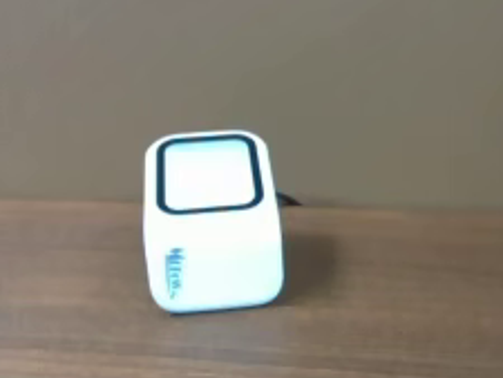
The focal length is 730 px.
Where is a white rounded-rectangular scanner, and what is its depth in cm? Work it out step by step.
Position in the image: (209, 189)
Edges: (145, 226), (278, 215)
Size in pixels = sqrt((278 - 145)**2 + (226 - 215)**2) = 133 px
Actual size ~ 8.8 cm
Distance from the camera = focal length * actual size / size in pixels = 730 * 8.8 / 133 = 48.3 cm
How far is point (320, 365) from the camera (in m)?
0.44
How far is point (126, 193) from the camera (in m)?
0.67
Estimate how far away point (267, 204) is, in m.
0.49
